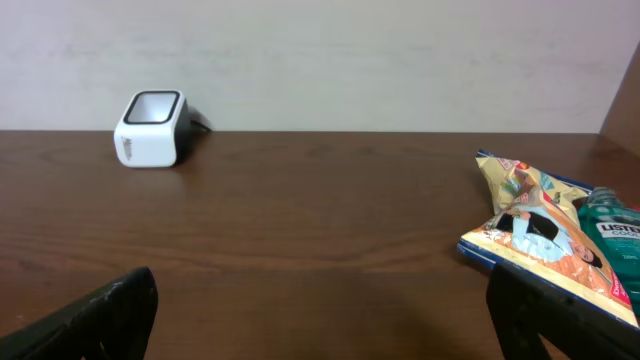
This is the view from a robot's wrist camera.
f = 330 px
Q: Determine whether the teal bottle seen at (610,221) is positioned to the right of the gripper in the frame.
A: Yes.
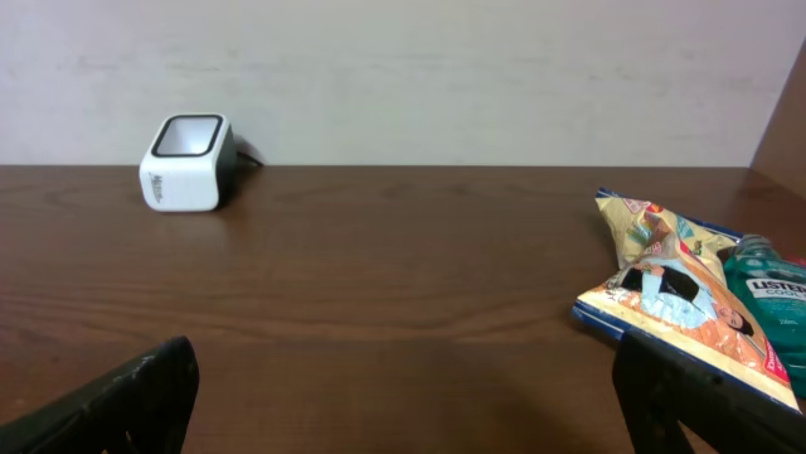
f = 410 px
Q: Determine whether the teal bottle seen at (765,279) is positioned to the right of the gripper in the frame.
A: Yes.
